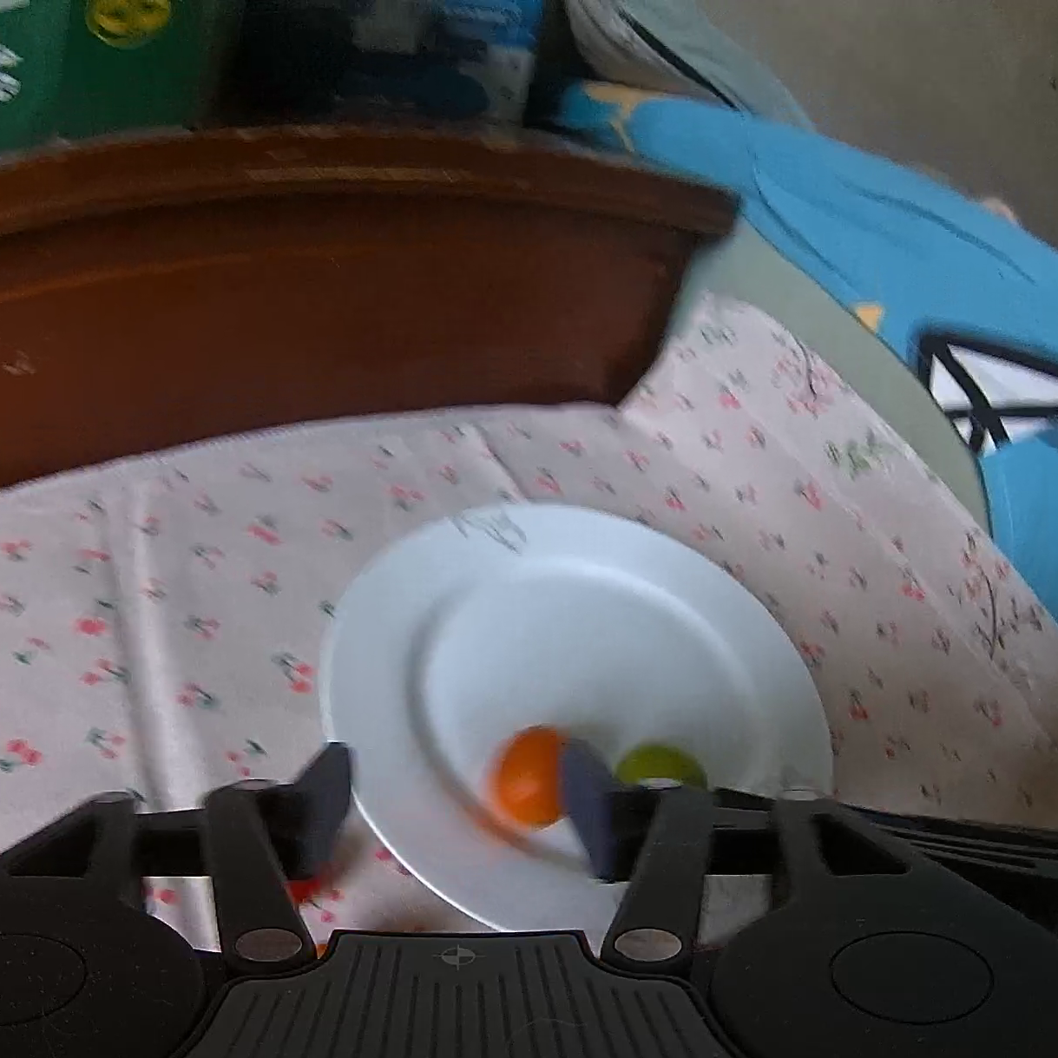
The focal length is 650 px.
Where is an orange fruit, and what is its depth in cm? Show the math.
Position in the image: (529, 788)
Endpoints: (522, 830), (529, 729)
Apparent size = √((529 - 522)² + (830 - 729)²) = 101 px
True size ≈ 3.3 cm
Depth = focal length × true size / apparent size = 650 × 3.3 / 101 = 21.2 cm
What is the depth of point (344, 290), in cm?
28.8
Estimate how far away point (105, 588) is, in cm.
24.5
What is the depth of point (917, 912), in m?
0.06
